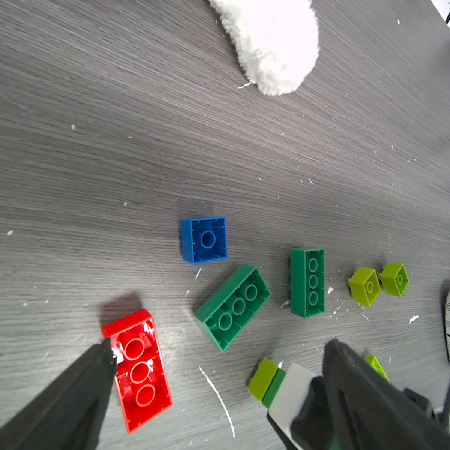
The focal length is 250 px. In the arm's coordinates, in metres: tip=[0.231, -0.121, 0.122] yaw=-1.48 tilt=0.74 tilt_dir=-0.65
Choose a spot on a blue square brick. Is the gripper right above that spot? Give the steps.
Blue square brick: pixel (204, 239)
Where the gripper would land: (137, 296)
Gap right in the image ≈ 0.048 m
Gap up in the image ≈ 0.039 m
Image right, in the arm's axes = (cos(yaw), sin(yaw)) = (cos(-1.48), sin(-1.48)) = (0.091, -0.996)
Image up, in the arm's axes = (-sin(yaw), cos(yaw)) = (0.996, 0.091)
Move = gap right × image right + gap up × image up = 0.048 × (0.091, -0.996) + 0.039 × (0.996, 0.091) = (0.043, -0.044) m
New position = tip + move = (0.231, -0.121) + (0.043, -0.044) = (0.274, -0.165) m
Distance to move = √(0.043² + (-0.044)²) = 0.062 m
Lined up (within 0.02 m)? 0.062 ≥ 0.02, so no
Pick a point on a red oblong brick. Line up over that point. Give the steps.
Red oblong brick: pixel (140, 370)
Where the gripper would land: (137, 296)
Gap right in the image ≈ -0.003 m
Gap up in the image ≈ -0.042 m
Image right, in the arm's axes = (cos(yaw), sin(yaw)) = (cos(-1.48), sin(-1.48)) = (0.091, -0.996)
Image up, in the arm's axes = (-sin(yaw), cos(yaw)) = (0.996, 0.091)
Move = gap right × image right + gap up × image up = -0.003 × (0.091, -0.996) + (-0.042) × (0.996, 0.091) = (-0.042, -0.001) m
New position = tip + move = (0.231, -0.121) + (-0.042, -0.001) = (0.189, -0.122) m
Distance to move = √((-0.042)² + (-0.001)²) = 0.042 m
Lined up already (within 0.02 m)? 0.042 ≥ 0.02, so no
